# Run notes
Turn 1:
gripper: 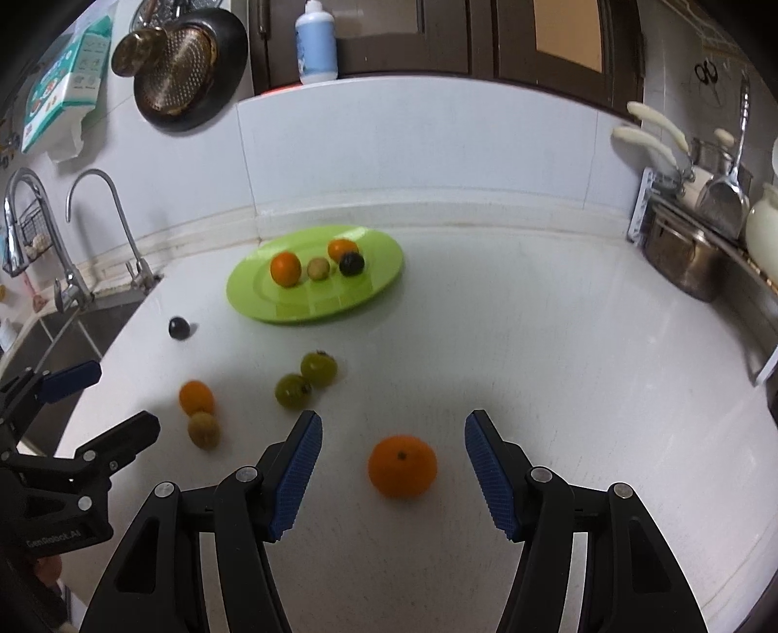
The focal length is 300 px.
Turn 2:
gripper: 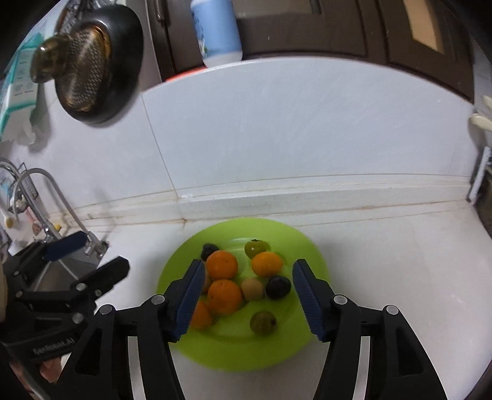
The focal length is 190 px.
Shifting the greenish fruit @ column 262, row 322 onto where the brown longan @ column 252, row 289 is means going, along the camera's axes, 9 millimeters left, 22 millimeters up and 35 millimeters forward.
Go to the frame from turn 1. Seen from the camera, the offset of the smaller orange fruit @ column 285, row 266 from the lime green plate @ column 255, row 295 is 38 millimeters right, 30 millimeters up and 4 millimeters back.
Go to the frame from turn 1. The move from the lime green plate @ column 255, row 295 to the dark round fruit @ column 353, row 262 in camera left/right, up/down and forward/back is 112 millimeters right, 37 millimeters up and 16 millimeters forward.
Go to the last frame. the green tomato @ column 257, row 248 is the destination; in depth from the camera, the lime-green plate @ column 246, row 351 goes farther
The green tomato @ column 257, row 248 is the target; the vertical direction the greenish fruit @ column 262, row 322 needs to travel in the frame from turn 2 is up.
